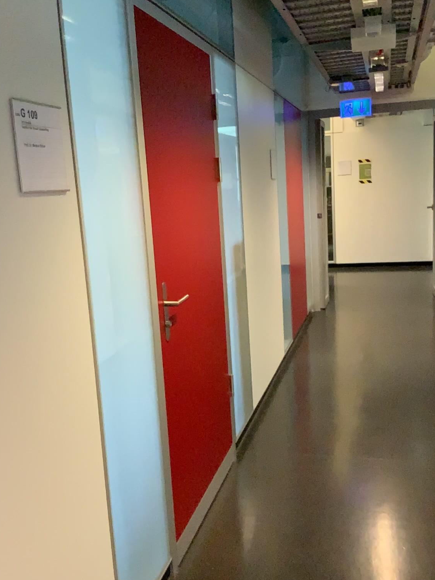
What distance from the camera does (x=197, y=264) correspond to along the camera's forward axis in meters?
2.81

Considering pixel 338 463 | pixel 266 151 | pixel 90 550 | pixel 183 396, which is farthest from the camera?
pixel 266 151

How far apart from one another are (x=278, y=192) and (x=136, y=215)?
9.99 feet

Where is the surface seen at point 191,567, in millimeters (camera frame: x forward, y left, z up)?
(2433, 101, -1084)

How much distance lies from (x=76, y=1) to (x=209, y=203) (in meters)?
1.37

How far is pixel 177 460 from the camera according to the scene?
2470 mm

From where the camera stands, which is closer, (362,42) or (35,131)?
(35,131)

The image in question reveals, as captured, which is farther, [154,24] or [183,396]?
[183,396]

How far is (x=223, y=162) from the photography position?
3.34 meters

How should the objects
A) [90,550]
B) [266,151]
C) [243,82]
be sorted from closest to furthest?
[90,550]
[243,82]
[266,151]

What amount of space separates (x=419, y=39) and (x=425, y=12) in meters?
0.46

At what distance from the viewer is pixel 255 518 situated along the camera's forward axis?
9.08ft

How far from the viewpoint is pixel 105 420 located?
1.83 metres

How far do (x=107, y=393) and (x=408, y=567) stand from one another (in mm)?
1393

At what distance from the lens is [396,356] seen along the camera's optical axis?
4.96 m

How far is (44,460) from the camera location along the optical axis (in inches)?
59.8

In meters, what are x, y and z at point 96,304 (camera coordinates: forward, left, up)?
(1.82, 0.35, -0.04)

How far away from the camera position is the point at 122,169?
1.94 m

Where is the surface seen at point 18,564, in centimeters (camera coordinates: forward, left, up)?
(141, 45, -62)

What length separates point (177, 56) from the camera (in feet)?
8.41

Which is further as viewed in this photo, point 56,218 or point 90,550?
point 90,550

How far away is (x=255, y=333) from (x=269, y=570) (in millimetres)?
1787

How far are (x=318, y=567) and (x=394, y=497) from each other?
65 centimetres
